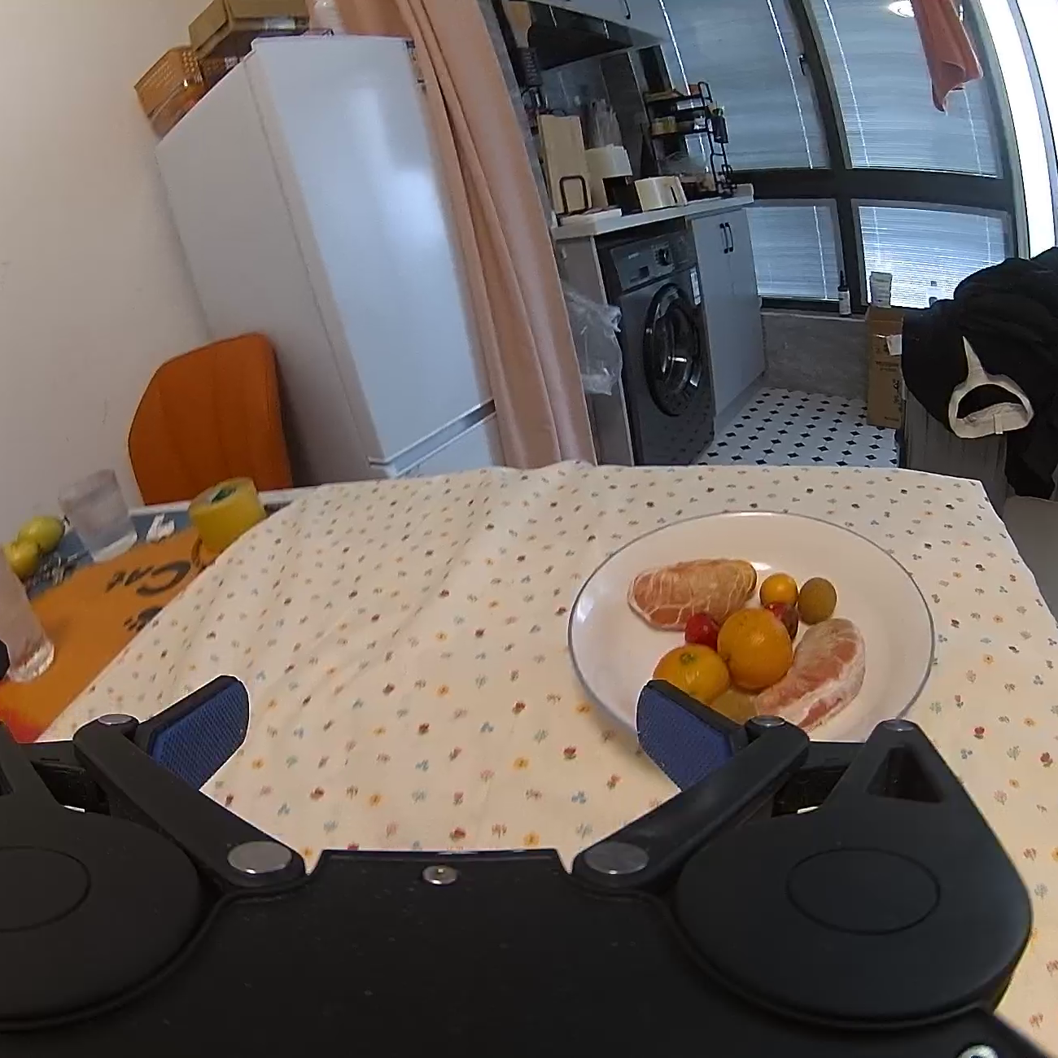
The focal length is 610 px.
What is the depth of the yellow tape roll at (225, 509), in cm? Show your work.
Actual span ≈ 7.9 cm
Edges: (198, 532), (256, 489)
Span in the image = √((256 - 198)² + (532 - 489)²) = 72 px
Depth = focal length × actual span / span in the image = 610 × 7.9 / 72 = 66.9 cm
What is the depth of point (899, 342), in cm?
170.3
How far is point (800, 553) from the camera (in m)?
0.338
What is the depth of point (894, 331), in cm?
173.6
